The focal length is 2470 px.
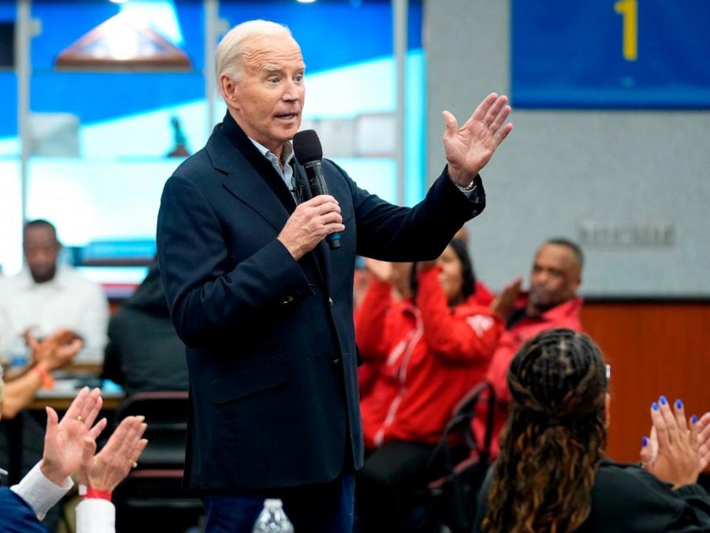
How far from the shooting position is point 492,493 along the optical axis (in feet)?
14.7

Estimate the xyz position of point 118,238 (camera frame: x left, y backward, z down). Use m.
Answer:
(1.48, -15.42, -0.17)

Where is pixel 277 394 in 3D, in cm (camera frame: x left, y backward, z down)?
(14, -444, 23)

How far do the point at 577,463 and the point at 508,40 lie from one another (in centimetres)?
1061

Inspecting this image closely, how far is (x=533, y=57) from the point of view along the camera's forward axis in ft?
48.2

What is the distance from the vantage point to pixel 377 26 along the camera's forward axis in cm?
1532

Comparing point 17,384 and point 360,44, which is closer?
point 17,384

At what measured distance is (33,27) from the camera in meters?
15.2

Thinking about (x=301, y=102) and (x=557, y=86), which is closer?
(x=301, y=102)

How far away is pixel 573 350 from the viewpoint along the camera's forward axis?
4429mm

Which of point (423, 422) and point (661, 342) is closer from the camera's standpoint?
point (423, 422)

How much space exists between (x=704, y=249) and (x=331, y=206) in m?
10.8

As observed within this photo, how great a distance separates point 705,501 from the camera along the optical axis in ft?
13.9

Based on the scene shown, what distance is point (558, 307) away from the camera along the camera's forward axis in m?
10.2

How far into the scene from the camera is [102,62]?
15275mm

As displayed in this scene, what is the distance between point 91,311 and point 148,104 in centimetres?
301

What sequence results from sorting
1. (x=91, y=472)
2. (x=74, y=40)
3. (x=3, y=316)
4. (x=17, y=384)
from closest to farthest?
1. (x=91, y=472)
2. (x=17, y=384)
3. (x=3, y=316)
4. (x=74, y=40)

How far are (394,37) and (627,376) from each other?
8.63 ft

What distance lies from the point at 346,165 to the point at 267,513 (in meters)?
11.2

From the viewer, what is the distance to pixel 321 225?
4297 millimetres

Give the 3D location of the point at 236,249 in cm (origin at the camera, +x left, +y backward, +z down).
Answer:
(22, -452, -3)

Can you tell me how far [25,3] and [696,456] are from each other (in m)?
11.3

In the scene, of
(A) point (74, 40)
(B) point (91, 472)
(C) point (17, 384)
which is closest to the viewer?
(B) point (91, 472)
